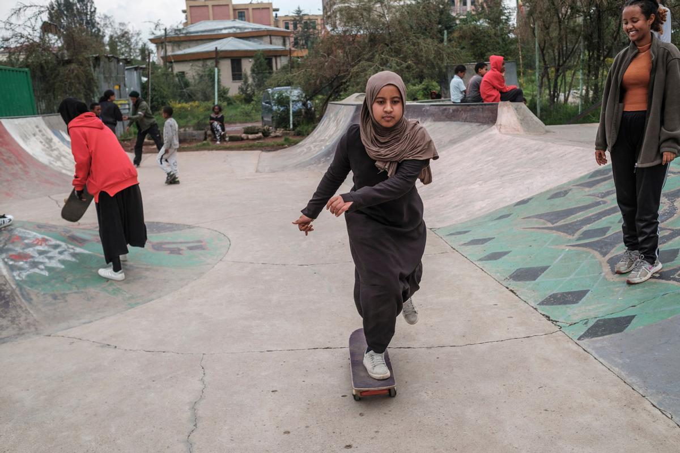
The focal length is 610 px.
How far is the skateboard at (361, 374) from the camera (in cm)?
303.9
